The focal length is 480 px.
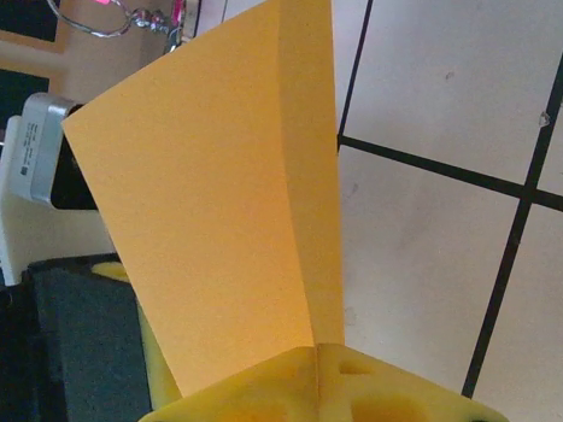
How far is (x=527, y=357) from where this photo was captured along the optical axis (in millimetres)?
127

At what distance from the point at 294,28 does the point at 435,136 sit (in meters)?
0.081

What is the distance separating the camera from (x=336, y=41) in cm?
22.4

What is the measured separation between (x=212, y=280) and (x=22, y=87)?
563 mm

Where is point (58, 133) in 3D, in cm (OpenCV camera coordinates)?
(-8.2, -2.9, 17.8)

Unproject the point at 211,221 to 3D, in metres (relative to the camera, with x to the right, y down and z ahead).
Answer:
(-0.016, 0.002, 0.111)

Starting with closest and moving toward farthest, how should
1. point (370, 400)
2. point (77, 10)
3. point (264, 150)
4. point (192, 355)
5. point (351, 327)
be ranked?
point (370, 400), point (264, 150), point (192, 355), point (351, 327), point (77, 10)

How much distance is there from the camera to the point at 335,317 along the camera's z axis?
0.119 m

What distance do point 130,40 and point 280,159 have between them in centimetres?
57.1

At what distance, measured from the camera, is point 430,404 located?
0.067 meters

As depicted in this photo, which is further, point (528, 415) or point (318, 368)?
point (528, 415)

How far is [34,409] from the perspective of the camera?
0.163 meters

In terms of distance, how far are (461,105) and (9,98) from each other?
22.44 inches

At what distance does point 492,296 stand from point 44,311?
14.2cm

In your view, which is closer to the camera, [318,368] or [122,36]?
[318,368]

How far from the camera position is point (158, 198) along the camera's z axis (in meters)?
0.115

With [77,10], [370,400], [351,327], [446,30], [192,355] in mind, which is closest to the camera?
[370,400]

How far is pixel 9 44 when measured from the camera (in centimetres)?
55.3

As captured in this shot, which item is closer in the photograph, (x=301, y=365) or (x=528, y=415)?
(x=301, y=365)

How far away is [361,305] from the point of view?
192 mm

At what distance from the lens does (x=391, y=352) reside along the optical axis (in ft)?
0.572

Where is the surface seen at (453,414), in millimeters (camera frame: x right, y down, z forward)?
(23, 27, 63)
